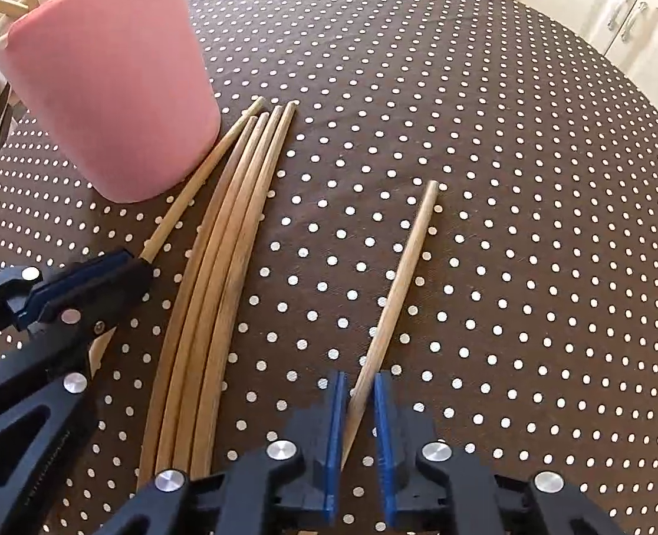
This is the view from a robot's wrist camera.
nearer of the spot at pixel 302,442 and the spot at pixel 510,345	the spot at pixel 302,442
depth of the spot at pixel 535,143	18.8 centimeters
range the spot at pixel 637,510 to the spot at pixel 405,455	16.0 centimeters
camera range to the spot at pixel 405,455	8.1 centimeters
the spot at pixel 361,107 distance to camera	19.9 centimeters
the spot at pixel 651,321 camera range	14.4 centimeters
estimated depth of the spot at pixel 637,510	10.4 centimeters
